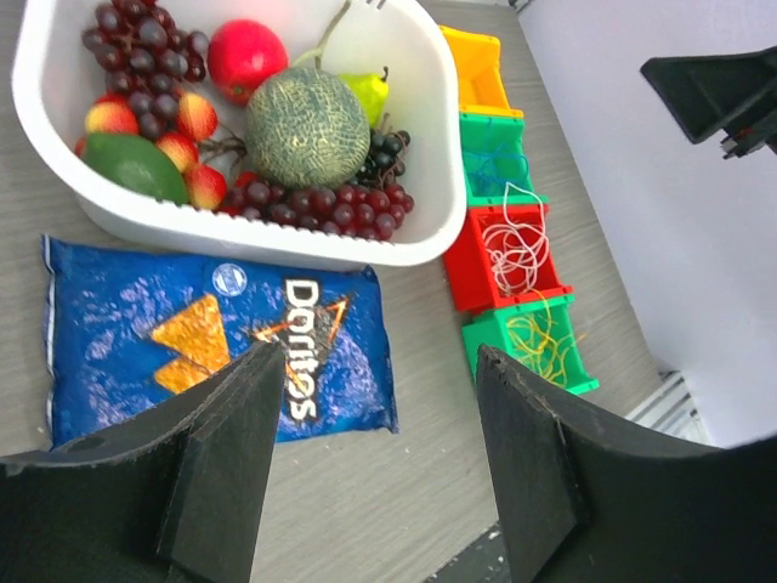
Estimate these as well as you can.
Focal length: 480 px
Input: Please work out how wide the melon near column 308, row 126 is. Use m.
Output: 0.110
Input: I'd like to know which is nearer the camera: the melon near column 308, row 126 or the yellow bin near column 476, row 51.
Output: melon
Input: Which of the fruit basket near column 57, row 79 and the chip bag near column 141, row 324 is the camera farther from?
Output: chip bag
